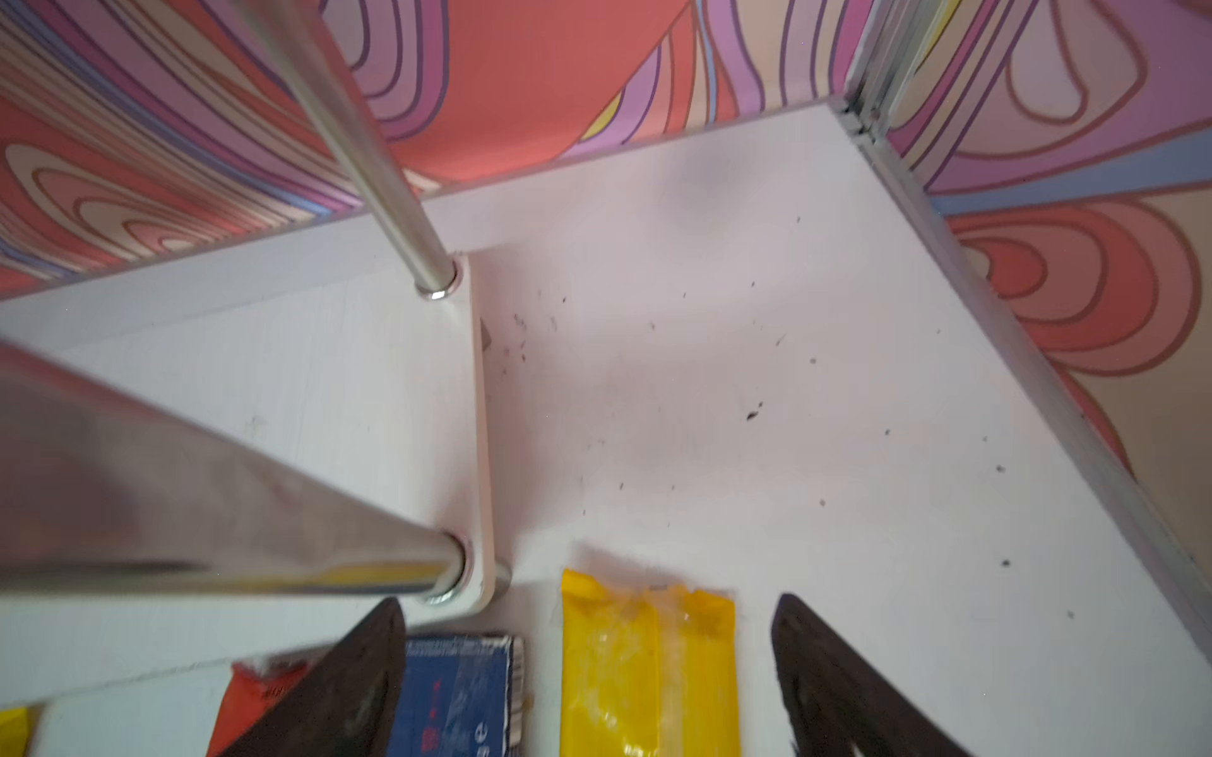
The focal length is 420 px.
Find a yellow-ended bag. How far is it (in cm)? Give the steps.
Position in the image: (650, 650)
Edges: (563, 663), (735, 663)
Span in the image = 735 - 563 = 172 px
Actual span ~ 8.4 cm
Distance from the camera = focal length * actual span / span in the image = 420 * 8.4 / 172 = 20.5 cm
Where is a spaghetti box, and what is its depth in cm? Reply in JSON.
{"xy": [461, 695], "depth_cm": 20.0}
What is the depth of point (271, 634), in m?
0.19
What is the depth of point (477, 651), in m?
0.21
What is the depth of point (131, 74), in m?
0.33
